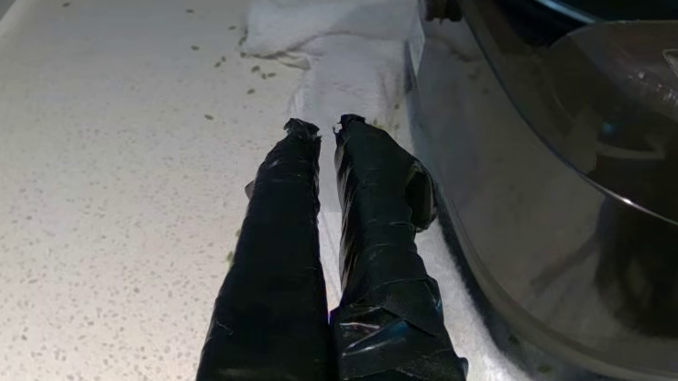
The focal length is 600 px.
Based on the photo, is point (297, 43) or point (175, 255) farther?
point (297, 43)

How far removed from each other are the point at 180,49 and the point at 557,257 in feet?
1.321

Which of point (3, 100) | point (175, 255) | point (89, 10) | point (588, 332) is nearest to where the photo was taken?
point (588, 332)

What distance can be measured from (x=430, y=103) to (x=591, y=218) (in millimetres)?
161

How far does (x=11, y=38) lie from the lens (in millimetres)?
529

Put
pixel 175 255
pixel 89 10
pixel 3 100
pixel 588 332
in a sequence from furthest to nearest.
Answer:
pixel 89 10
pixel 3 100
pixel 175 255
pixel 588 332

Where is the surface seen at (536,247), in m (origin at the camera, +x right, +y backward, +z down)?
(0.087, -0.282, 0.026)

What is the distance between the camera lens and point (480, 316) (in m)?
0.364

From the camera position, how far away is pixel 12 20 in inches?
21.67

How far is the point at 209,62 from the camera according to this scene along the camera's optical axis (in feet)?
1.775

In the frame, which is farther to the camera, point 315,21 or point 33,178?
point 315,21

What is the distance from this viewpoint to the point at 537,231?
0.278m

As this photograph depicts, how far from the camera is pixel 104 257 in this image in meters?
0.367

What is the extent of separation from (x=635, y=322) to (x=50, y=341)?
294 mm

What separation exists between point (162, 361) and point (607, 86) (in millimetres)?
254

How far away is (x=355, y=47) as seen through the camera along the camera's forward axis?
535 mm

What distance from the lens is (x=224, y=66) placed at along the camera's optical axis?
0.539 m

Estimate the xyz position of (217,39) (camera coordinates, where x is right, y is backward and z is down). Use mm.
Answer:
(-119, -571, -146)

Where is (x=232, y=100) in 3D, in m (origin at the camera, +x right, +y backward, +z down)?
(-0.092, -0.504, -0.077)

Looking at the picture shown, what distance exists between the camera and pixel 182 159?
17.38 inches

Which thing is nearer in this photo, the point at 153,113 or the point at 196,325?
the point at 196,325

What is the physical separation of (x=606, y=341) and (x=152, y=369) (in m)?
0.227

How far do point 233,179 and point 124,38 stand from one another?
221mm
